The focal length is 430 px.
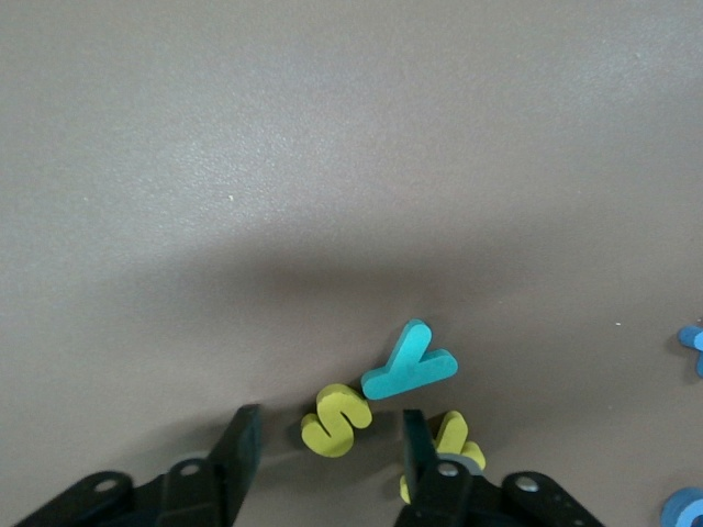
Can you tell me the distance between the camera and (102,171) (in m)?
0.140

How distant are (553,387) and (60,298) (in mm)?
183

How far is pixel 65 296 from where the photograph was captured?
0.143 m

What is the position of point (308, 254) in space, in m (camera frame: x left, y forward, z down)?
(0.016, 0.150, -0.005)

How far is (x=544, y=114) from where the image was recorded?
0.505ft

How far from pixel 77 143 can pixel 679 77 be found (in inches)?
8.48

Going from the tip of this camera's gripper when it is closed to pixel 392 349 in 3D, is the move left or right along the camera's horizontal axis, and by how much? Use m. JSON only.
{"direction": "right", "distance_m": 0.024}

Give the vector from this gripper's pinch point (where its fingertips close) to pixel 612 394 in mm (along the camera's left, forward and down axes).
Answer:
(-114, 6, -11)

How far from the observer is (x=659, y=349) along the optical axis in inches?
6.69

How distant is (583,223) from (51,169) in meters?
0.188

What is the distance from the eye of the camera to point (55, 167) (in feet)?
0.454

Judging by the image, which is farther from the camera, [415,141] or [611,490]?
[611,490]

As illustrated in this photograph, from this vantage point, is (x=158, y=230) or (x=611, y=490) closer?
(x=158, y=230)

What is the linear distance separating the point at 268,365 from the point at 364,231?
0.194 ft

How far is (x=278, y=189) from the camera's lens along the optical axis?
0.482ft

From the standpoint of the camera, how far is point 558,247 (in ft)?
0.526

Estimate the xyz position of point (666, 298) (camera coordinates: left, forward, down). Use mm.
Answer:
(-124, 168, 12)

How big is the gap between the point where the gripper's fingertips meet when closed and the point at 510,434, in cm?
7.2

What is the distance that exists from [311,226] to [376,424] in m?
0.078

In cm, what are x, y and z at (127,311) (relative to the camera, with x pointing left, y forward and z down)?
(7.8, 14.6, 1.5)

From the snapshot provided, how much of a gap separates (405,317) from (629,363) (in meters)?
0.095

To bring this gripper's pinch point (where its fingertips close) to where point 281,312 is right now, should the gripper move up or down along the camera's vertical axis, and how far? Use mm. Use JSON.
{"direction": "up", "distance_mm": 47}

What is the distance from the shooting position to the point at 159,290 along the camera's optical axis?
146 millimetres

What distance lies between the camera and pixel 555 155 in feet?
0.512
